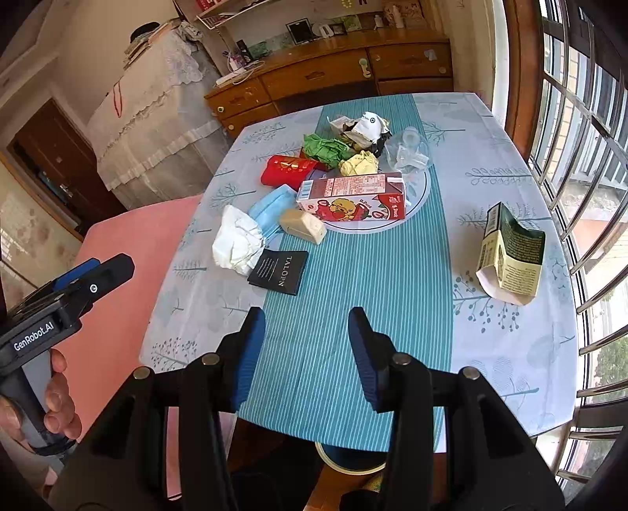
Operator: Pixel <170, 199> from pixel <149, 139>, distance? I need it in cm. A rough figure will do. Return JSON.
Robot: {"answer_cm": 55}
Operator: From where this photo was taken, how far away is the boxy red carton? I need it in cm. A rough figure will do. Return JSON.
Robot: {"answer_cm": 28}
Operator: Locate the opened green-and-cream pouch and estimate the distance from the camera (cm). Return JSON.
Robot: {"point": [512, 252], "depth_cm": 20}
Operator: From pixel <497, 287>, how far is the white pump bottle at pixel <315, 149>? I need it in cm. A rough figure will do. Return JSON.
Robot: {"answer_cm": null}
